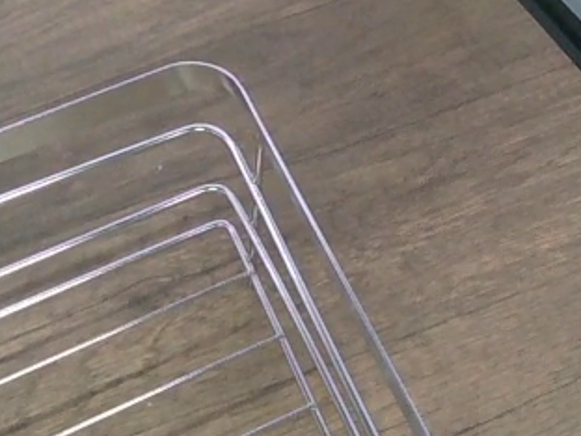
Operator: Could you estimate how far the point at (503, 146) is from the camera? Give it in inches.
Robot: ~13.9 in
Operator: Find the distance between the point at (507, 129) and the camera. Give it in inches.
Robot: ~14.1 in
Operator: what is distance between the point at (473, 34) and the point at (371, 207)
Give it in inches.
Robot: ~4.8 in
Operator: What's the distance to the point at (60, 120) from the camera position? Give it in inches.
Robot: ~9.8 in
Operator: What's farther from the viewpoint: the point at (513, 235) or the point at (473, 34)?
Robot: the point at (473, 34)
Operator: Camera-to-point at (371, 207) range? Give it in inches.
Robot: ~13.5 in
